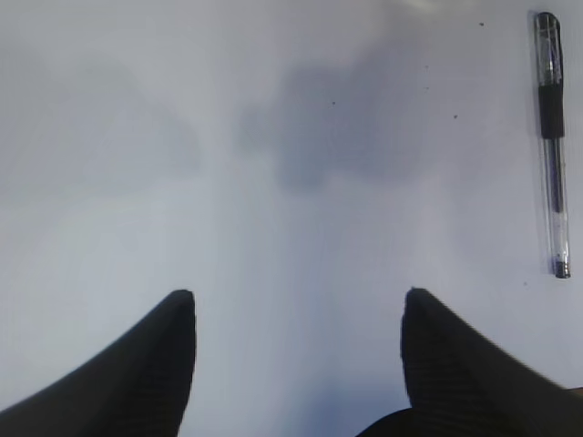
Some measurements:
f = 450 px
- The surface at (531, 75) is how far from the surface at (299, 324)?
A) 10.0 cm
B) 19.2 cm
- B
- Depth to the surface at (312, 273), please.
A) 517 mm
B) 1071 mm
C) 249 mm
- C
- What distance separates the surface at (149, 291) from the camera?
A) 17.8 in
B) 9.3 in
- B
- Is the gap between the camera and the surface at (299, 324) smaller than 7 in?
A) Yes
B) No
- B
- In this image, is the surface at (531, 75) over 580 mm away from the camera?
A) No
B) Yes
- A
